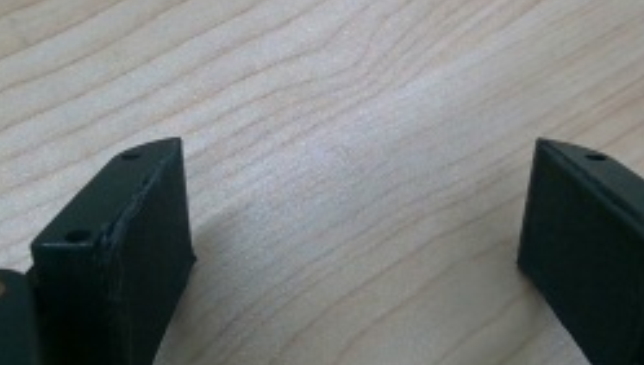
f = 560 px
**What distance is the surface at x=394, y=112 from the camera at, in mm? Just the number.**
123

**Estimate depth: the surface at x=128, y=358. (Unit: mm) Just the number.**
75

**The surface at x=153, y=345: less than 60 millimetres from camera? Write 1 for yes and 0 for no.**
0

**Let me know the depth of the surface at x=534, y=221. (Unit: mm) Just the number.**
94

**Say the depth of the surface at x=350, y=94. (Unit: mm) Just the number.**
125

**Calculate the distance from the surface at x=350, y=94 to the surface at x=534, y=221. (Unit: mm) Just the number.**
50

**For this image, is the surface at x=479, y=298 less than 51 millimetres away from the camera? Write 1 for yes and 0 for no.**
0

